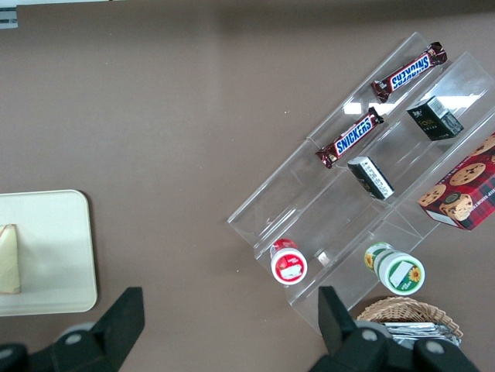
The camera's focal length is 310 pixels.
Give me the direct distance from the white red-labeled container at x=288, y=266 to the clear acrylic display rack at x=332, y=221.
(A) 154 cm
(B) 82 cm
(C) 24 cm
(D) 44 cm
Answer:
C
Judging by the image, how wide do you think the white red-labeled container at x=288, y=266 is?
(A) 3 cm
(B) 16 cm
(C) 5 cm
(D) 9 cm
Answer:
C
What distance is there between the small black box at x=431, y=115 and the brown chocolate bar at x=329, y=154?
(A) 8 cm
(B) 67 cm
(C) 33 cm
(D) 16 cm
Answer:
D
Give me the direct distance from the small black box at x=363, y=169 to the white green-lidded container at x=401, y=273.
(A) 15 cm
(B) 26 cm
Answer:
A
